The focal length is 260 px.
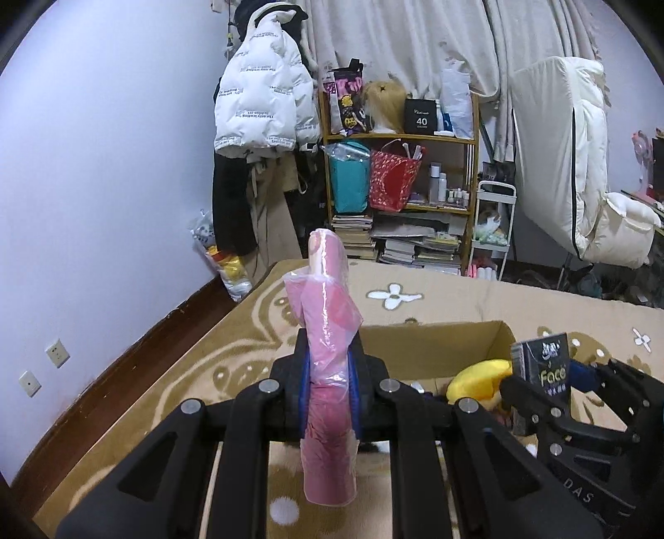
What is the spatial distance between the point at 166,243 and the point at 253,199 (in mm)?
455

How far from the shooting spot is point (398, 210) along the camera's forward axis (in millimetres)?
1060

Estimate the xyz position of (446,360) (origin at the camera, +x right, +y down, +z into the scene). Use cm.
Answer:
(15.4, 11.7, 29.5)

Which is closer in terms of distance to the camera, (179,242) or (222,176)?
(222,176)

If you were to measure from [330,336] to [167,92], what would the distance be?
1.31 m

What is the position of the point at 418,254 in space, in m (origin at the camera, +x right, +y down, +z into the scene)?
(0.447, -0.081, 1.221)

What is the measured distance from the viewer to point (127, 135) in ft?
2.26

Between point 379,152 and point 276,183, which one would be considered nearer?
point 379,152

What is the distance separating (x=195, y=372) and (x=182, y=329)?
0.92m

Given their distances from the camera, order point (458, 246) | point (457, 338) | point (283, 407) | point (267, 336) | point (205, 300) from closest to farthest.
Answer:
point (283, 407)
point (457, 338)
point (267, 336)
point (458, 246)
point (205, 300)

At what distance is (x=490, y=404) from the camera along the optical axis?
172 millimetres

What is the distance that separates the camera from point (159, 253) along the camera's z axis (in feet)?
3.18

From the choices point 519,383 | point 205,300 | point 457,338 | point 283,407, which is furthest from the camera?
point 205,300

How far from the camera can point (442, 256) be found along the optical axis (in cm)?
118.5

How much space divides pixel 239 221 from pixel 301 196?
0.34 metres

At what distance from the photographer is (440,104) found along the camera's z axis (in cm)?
88.1

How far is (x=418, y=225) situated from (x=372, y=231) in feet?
0.77

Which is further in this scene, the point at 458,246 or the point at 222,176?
the point at 458,246

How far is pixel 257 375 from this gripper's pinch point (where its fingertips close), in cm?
28.8

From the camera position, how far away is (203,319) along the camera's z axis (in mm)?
1241

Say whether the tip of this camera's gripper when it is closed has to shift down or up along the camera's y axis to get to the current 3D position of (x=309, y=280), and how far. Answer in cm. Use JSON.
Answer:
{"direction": "up", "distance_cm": 3.1}

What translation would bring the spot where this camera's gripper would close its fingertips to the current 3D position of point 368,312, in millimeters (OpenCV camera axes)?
(75, 43, 341)

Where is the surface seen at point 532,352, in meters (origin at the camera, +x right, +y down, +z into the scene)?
(0.126, 0.051, 0.115)

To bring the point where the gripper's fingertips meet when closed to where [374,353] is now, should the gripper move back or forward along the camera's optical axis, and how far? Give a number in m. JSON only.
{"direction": "forward", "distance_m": 0.165}

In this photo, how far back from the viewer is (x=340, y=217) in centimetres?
118.2

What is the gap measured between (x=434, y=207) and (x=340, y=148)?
1.630ft

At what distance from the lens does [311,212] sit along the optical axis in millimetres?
1269
